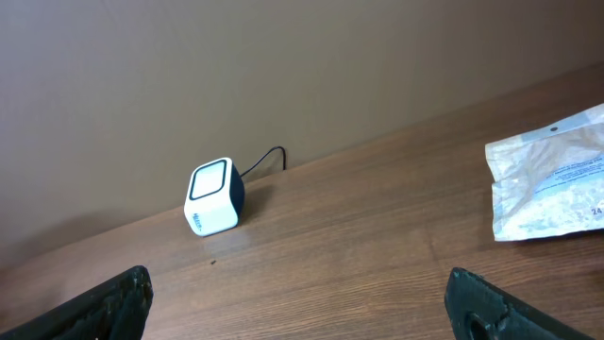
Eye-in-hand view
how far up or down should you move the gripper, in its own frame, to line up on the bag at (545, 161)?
The TCP, moving up or down in the tool frame to center on the bag at (545, 161), needs to go 5.5 cm down.

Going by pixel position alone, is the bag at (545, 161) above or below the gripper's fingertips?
In the shot, the bag at (545, 161) is above the gripper's fingertips.

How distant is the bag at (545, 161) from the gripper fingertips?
From the end effector fingertips to the bag at (545, 161) it is 34.9 cm.

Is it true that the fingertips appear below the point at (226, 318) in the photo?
No.

